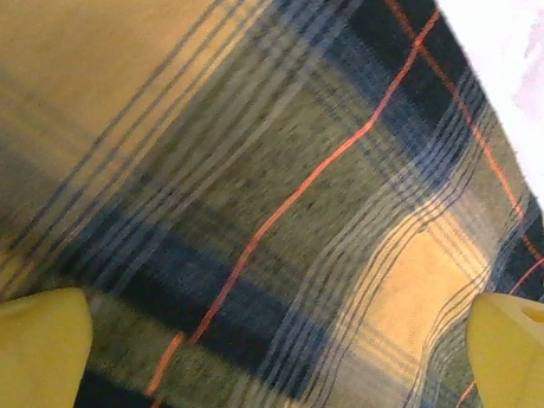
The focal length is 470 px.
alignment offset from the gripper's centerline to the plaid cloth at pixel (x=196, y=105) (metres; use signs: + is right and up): [-0.017, 0.037]
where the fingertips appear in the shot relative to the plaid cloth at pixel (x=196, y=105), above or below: below
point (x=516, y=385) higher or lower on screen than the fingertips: lower
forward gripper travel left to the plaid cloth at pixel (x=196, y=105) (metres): 0.019
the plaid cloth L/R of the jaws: left
